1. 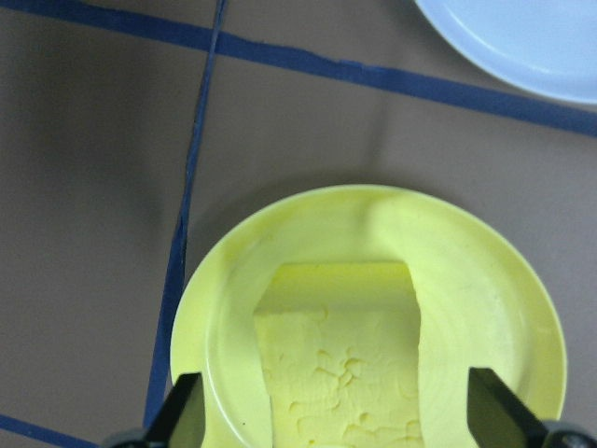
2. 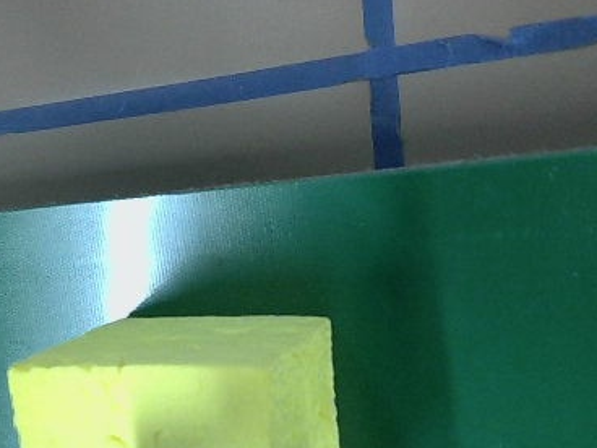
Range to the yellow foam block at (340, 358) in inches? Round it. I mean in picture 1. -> 6 inches
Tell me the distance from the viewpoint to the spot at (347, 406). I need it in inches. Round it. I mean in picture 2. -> 8 inches
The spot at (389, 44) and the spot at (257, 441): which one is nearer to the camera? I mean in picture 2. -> The spot at (257, 441)
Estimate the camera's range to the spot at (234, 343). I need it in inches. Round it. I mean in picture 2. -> 7 inches
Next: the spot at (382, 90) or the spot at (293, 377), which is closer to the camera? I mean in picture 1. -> The spot at (293, 377)
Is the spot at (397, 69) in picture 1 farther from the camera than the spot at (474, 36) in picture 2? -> No
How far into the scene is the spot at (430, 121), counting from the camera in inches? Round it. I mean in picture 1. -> 8 inches
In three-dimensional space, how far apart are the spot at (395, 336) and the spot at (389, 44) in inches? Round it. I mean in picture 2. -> 4 inches
